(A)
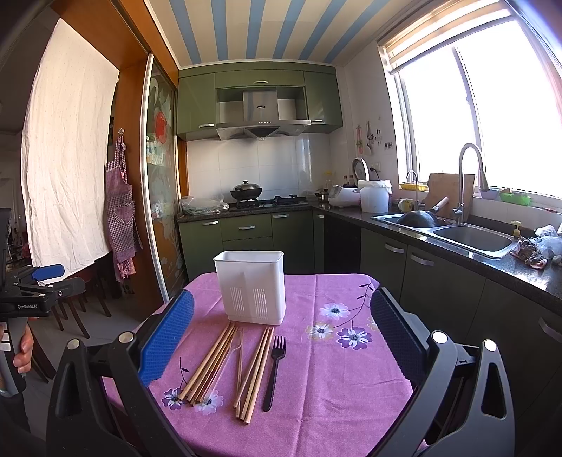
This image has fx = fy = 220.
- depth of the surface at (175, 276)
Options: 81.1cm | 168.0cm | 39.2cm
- 168.0cm
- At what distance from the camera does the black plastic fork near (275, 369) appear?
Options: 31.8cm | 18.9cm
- 31.8cm
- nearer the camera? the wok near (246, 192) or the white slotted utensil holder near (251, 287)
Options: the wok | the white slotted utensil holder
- the white slotted utensil holder
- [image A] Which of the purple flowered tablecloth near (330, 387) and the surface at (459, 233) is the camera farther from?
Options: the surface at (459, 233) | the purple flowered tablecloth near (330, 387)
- the surface at (459, 233)
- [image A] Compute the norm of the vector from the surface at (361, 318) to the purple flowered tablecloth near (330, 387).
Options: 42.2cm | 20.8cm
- 20.8cm
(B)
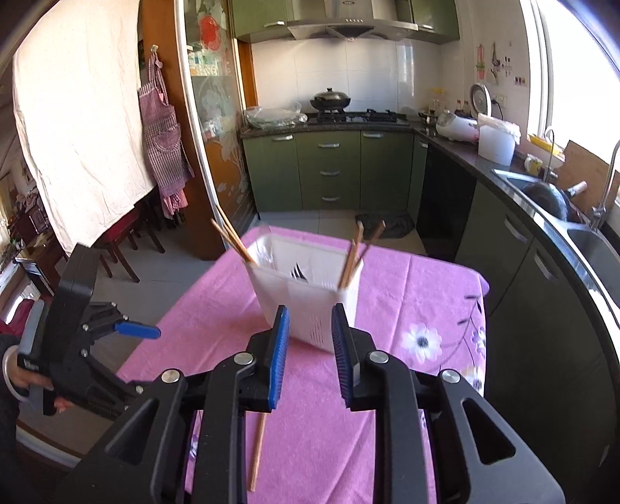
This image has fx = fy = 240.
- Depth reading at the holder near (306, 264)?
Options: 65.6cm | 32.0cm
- 32.0cm
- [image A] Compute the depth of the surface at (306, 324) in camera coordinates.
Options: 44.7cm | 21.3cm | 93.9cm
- 44.7cm
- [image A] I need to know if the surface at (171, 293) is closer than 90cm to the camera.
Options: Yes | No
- No
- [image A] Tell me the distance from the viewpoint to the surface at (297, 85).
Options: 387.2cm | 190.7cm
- 190.7cm
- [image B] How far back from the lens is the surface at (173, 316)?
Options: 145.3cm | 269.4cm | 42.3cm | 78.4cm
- 42.3cm
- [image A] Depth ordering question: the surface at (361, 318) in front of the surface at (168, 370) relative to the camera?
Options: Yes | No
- No
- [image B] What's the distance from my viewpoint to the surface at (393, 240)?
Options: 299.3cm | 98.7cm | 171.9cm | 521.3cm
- 171.9cm
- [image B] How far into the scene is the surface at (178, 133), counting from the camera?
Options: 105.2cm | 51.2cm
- 105.2cm
